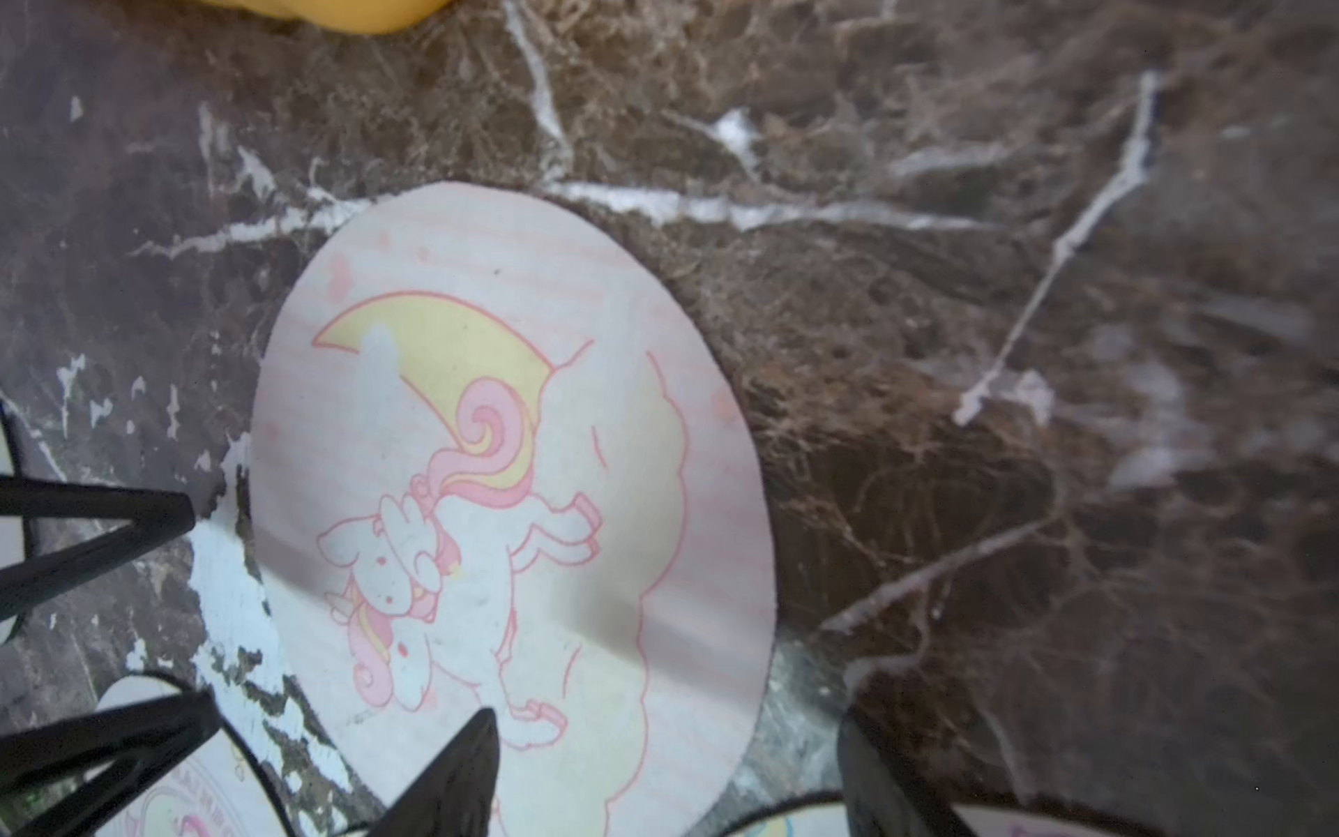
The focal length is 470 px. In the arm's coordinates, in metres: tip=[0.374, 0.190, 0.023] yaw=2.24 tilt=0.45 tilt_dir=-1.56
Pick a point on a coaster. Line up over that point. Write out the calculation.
Coaster: pixel (509, 510)
Where the gripper would land: (708, 644)
Error right in the picture ~ -0.056 m
Error up in the picture ~ 0.021 m
Picture right, in the arm's axes = (cos(yaw), sin(yaw)) = (cos(2.24), sin(2.24)) = (-0.620, 0.784)
Picture up, in the arm's axes = (-sin(yaw), cos(yaw)) = (-0.784, -0.620)
Move = error right * picture right + error up * picture up = -0.056 * (-0.620, 0.784) + 0.021 * (-0.784, -0.620) = (0.018, -0.057) m
Target = tip + move = (0.374, 0.190) + (0.018, -0.057) = (0.392, 0.133) m
Distance to move = sqrt(0.018**2 + (-0.057)**2) = 0.060 m
Lined up before the move (within 0.02 m)? 0.060 >= 0.02, so no
